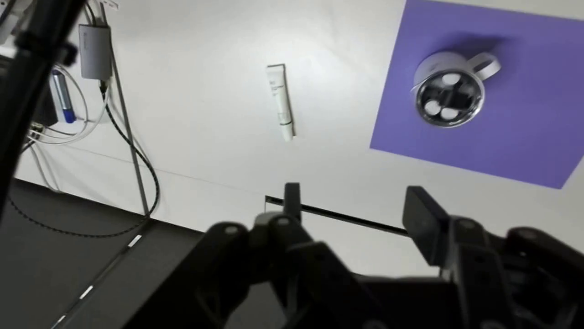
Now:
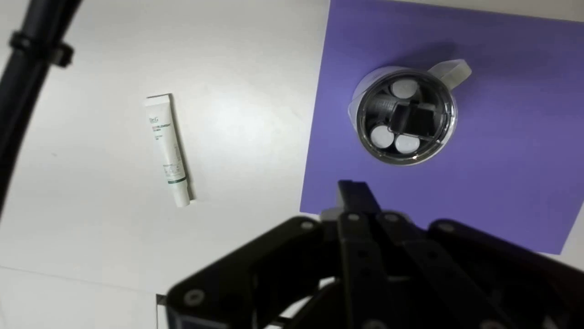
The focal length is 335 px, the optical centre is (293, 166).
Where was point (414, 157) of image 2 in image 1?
[453, 122]
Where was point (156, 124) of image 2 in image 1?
[274, 85]
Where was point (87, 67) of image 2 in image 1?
[228, 44]
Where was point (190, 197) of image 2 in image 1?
[293, 134]
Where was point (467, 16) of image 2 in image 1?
[511, 15]
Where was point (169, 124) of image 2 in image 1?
[283, 86]
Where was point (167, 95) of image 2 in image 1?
[281, 65]
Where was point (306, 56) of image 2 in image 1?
[384, 41]
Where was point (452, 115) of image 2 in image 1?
[481, 98]
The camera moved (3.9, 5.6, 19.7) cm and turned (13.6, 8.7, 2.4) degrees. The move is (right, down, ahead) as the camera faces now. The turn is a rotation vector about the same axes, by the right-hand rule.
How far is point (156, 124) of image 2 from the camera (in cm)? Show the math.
In image 1: (274, 85)
Lens distortion: small
Without the rotation = (274, 85) rotated by (-13.6, -8.7, -2.4) degrees = (221, 167)
Shift in x = 221 - 156 = 65 px
Pixels from centre = 221 - 293 = -72 px
Depth = (focal length · move right - pixels from centre · move ahead) / shift = (335 · 3.9 - (-72) · 19.7) / 65 = (1306.5 - (-1418.4)) / 65 = 2724.9 / 65 = 41.9 cm
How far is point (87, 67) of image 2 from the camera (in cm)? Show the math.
In image 1: (228, 44)
Lens distortion: small
Without the rotation = (228, 44) rotated by (-13.6, -8.7, -2.4) degrees = (175, 129)
Shift in x = 175 - 87 = 88 px
Pixels from centre = 175 - 293 = -118 px
Depth = (focal length · move right - pixels from centre · move ahead) / shift = (335 · 3.9 - (-118) · 19.7) / 88 = (1306.5 - (-2324.6)) / 88 = 3631.1 / 88 = 41.3 cm
